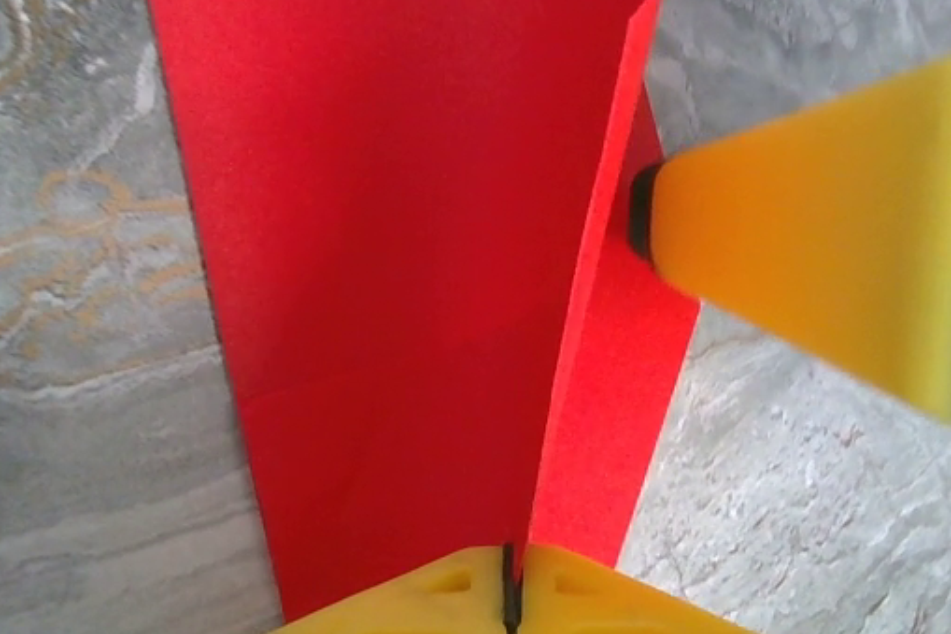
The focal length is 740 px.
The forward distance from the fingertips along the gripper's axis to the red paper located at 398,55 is 5 cm.
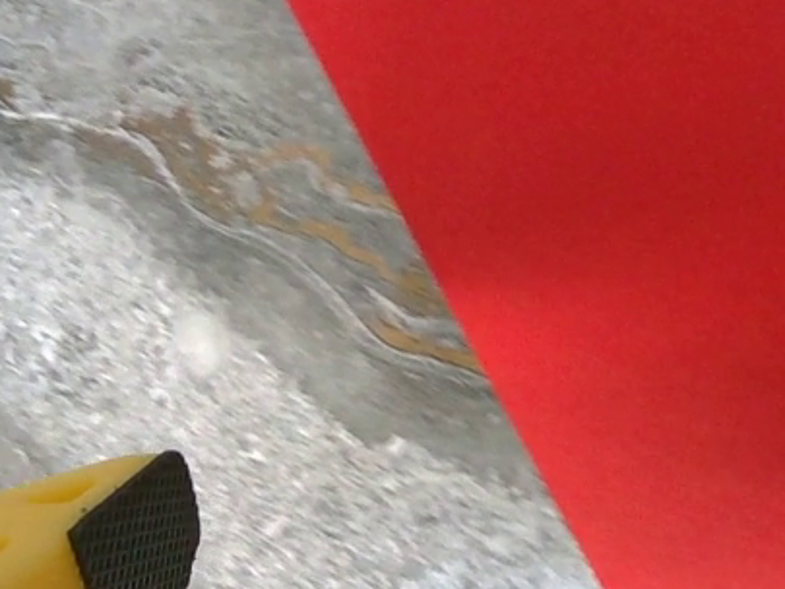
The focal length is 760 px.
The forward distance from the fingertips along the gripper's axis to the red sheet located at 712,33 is 3 cm.
